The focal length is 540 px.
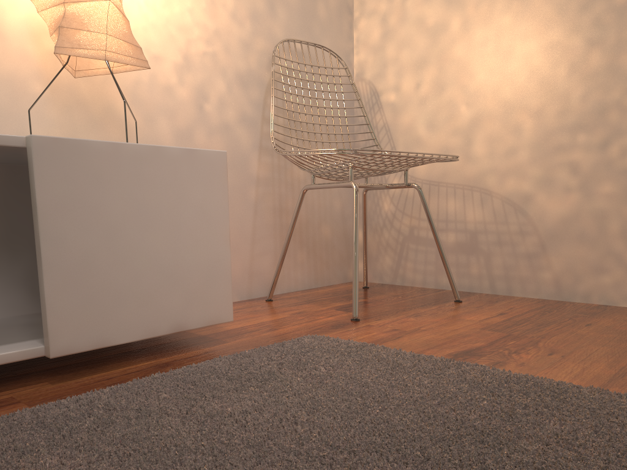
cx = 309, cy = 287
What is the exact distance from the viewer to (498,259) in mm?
1884

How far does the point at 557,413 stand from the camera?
0.75 m

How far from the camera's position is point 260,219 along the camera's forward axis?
75.0 inches

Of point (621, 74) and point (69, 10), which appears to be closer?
point (69, 10)

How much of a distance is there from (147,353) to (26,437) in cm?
50

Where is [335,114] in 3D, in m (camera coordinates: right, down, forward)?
(0.11, -0.69, 2.15)

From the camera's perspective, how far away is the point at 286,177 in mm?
1980

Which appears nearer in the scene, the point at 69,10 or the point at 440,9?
the point at 69,10

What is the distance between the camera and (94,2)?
1143mm

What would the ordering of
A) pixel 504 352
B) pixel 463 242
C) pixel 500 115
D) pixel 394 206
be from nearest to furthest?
pixel 504 352
pixel 500 115
pixel 463 242
pixel 394 206

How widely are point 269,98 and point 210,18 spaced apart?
318 millimetres

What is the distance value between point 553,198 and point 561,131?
21 centimetres

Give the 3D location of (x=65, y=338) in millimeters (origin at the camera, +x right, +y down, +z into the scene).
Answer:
(-444, 92, 985)

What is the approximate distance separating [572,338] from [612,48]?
92 cm

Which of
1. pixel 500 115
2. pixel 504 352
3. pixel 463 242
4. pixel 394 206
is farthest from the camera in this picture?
pixel 394 206

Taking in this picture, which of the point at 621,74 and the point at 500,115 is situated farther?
the point at 500,115

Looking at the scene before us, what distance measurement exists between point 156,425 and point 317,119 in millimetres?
1593

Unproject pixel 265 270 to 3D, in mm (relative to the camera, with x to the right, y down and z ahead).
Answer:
(-159, -60, 1943)

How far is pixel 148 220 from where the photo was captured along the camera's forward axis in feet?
3.57

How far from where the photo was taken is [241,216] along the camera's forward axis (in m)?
1.84

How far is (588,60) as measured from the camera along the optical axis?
5.32 feet

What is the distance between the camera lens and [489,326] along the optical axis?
140cm

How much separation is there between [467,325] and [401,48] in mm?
1191
